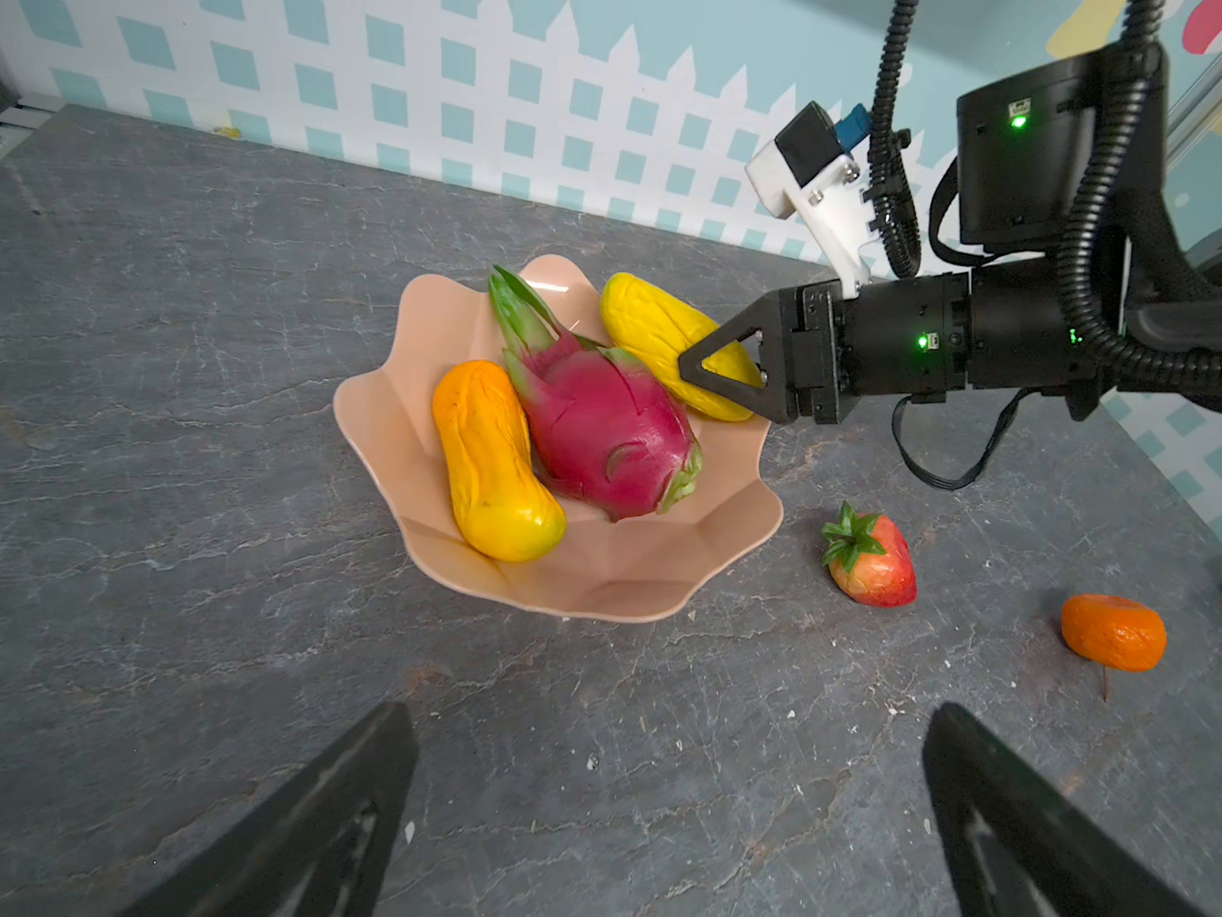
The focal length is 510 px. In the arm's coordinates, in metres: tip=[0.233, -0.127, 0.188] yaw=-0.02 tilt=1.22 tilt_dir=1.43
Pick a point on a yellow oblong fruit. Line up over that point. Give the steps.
Yellow oblong fruit: pixel (505, 507)
Spot straight below the gripper: (531, 856)
Error right in the image ~ -0.039 m
Error up in the image ~ 0.123 m
Image right, in the arm's axes = (cos(yaw), sin(yaw)) = (cos(-0.02), sin(-0.02)) = (1.000, -0.020)
Image up, in the arm's axes = (-sin(yaw), cos(yaw)) = (0.020, 1.000)
Move = error right * image right + error up * image up = -0.039 * (1.000, -0.020) + 0.123 * (0.020, 1.000) = (-0.037, 0.124) m
Goal = tip + move = (0.233, -0.127) + (-0.037, 0.124) = (0.196, -0.003) m
Length of the move = sqrt((-0.037)**2 + 0.124**2) = 0.129 m
Lined up to begin with (within 0.02 m)? 0.129 >= 0.02, so no
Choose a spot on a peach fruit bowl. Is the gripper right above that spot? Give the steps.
Peach fruit bowl: pixel (622, 571)
Spot straight below the gripper: (531, 856)
Error right in the image ~ 0.029 m
Error up in the image ~ 0.119 m
Image right, in the arm's axes = (cos(yaw), sin(yaw)) = (cos(-0.02), sin(-0.02)) = (1.000, -0.020)
Image up, in the arm's axes = (-sin(yaw), cos(yaw)) = (0.020, 1.000)
Move = error right * image right + error up * image up = 0.029 * (1.000, -0.020) + 0.119 * (0.020, 1.000) = (0.031, 0.118) m
Goal = tip + move = (0.233, -0.127) + (0.031, 0.118) = (0.264, -0.009) m
Length of the move = sqrt(0.031**2 + 0.118**2) = 0.122 m
Lined up (within 0.02 m)? 0.122 >= 0.02, so no
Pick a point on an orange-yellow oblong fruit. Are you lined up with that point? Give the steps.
Orange-yellow oblong fruit: pixel (1111, 628)
Spot straight below the gripper: (531, 856)
Error right in the image ~ 0.379 m
Error up in the image ~ 0.122 m
Image right, in the arm's axes = (cos(yaw), sin(yaw)) = (cos(-0.02), sin(-0.02)) = (1.000, -0.020)
Image up, in the arm's axes = (-sin(yaw), cos(yaw)) = (0.020, 1.000)
Move = error right * image right + error up * image up = 0.379 * (1.000, -0.020) + 0.122 * (0.020, 1.000) = (0.381, 0.114) m
Goal = tip + move = (0.233, -0.127) + (0.381, 0.114) = (0.614, -0.013) m
Length of the move = sqrt(0.381**2 + 0.114**2) = 0.398 m
Lined up (within 0.02 m)? 0.398 >= 0.02, so no
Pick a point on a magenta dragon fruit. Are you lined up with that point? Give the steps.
Magenta dragon fruit: pixel (618, 447)
Spot straight below the gripper: (531, 856)
Error right in the image ~ 0.011 m
Error up in the image ~ 0.157 m
Image right, in the arm's axes = (cos(yaw), sin(yaw)) = (cos(-0.02), sin(-0.02)) = (1.000, -0.020)
Image up, in the arm's axes = (-sin(yaw), cos(yaw)) = (0.020, 1.000)
Move = error right * image right + error up * image up = 0.011 * (1.000, -0.020) + 0.157 * (0.020, 1.000) = (0.014, 0.157) m
Goal = tip + move = (0.233, -0.127) + (0.014, 0.157) = (0.247, 0.030) m
Length of the move = sqrt(0.014**2 + 0.157**2) = 0.158 m
Lined up (within 0.02 m)? 0.158 >= 0.02, so no
